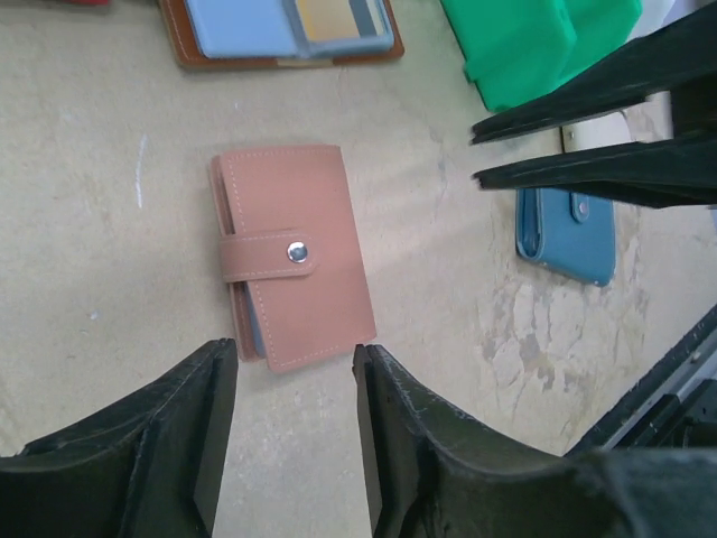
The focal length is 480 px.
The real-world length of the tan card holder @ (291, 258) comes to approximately 0.11 metres.
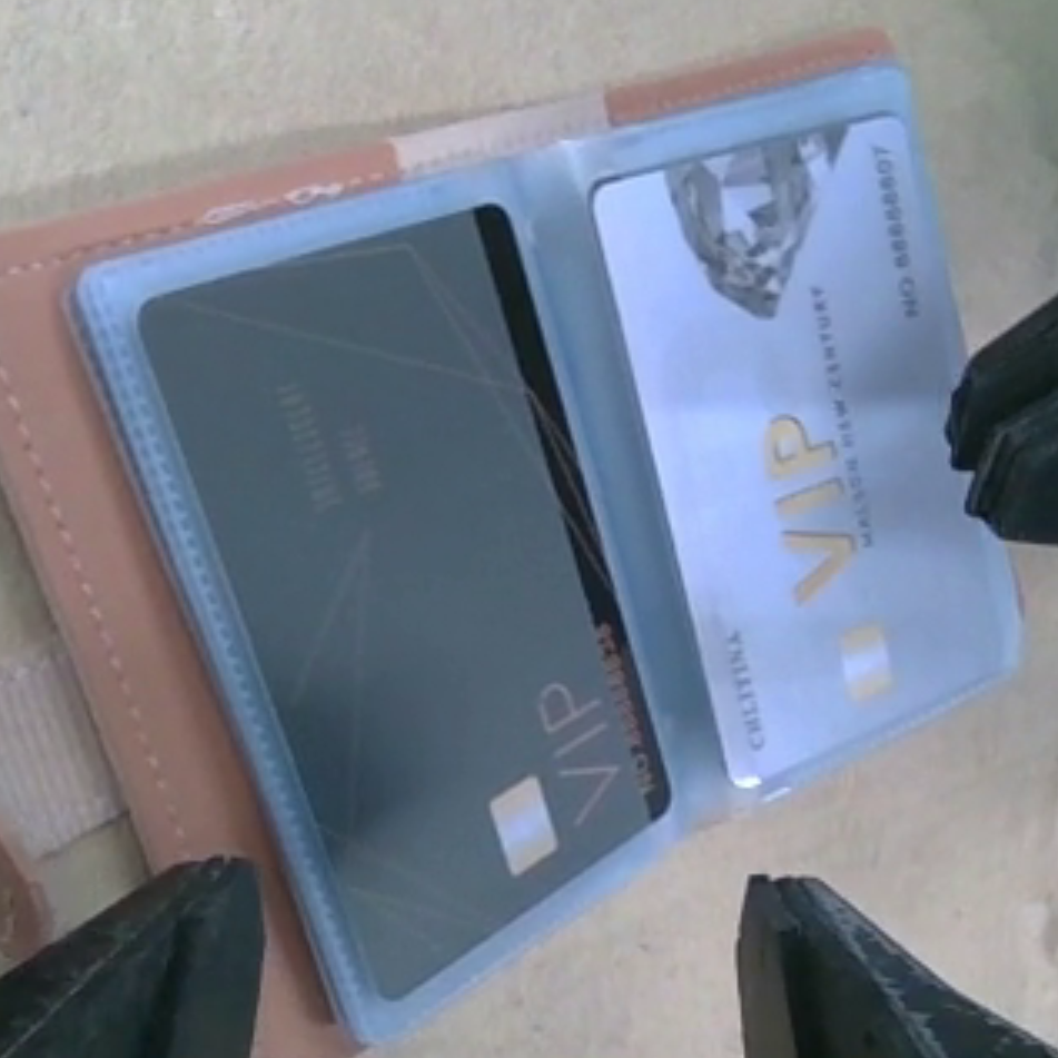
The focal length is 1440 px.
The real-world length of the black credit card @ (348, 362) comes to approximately 0.08 metres.
